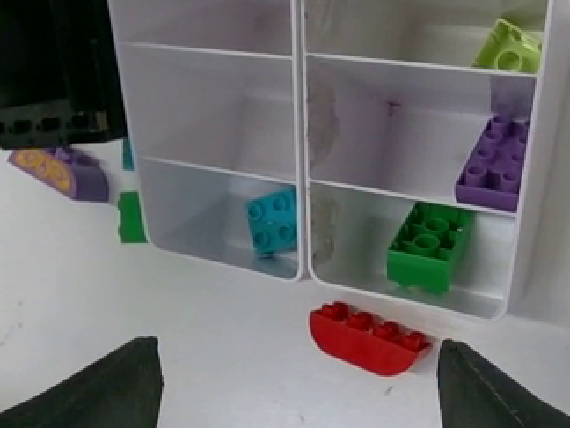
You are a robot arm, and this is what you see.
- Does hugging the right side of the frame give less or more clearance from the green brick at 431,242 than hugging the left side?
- less
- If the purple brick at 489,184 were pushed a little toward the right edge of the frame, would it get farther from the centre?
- yes
